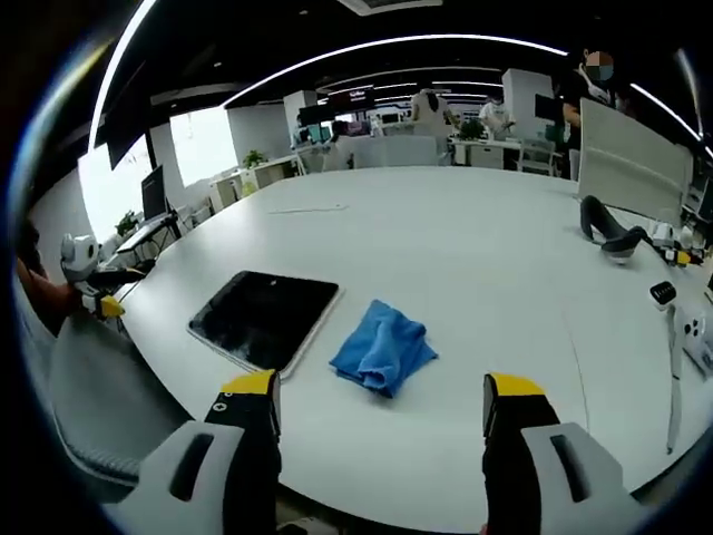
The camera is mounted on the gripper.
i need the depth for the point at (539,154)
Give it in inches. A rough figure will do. About 82 in.
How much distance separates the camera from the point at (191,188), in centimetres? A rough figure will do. Estimated at 374 cm.
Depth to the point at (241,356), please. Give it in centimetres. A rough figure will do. Roughly 24 cm.
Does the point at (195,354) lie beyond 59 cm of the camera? no
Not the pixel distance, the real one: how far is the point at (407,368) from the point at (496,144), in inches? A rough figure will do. Somewhere around 114 in.
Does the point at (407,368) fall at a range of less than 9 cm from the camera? no
